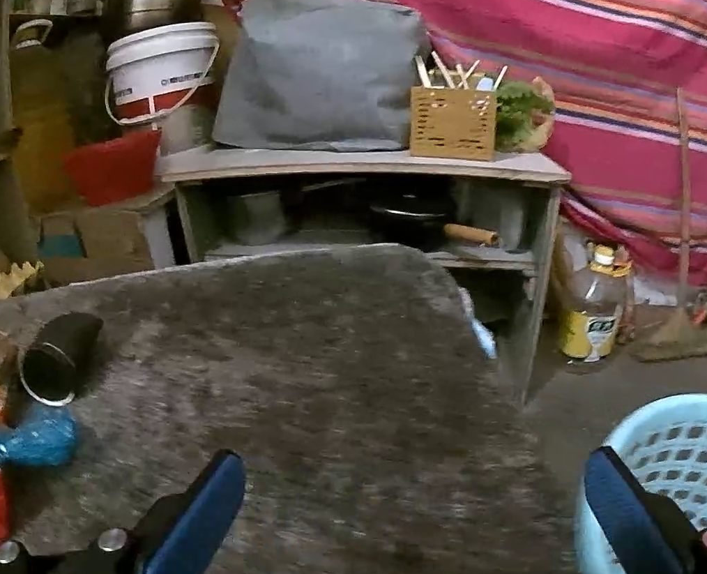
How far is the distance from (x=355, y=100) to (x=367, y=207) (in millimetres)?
217

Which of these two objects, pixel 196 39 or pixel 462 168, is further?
pixel 196 39

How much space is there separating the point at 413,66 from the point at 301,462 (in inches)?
29.03

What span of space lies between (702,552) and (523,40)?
1.146 meters

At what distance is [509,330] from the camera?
0.983m

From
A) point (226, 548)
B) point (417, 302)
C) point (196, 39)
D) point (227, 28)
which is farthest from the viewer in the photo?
point (227, 28)

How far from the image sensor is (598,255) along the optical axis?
0.936 metres

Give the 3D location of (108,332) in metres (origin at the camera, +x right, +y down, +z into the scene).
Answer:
(-0.251, 0.039, 0.384)

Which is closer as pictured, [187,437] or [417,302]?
[187,437]

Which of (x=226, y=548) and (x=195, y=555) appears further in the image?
(x=226, y=548)

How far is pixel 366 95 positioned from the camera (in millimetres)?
758

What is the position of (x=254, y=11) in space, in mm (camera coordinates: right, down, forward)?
(-229, -589, 768)

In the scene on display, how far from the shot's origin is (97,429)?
0.269 m

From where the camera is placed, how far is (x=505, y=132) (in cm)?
82.2

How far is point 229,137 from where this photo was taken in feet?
3.165

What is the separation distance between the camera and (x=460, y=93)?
2.277 feet

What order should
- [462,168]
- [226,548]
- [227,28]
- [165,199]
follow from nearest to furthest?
[226,548]
[462,168]
[165,199]
[227,28]

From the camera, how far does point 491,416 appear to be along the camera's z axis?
257mm

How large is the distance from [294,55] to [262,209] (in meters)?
0.335

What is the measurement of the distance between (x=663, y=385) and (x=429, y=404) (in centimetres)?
104.7

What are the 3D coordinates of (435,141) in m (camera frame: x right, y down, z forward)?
(0.141, -0.265, 0.738)

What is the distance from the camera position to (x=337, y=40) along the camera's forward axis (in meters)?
0.727

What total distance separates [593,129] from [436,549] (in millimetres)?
1162
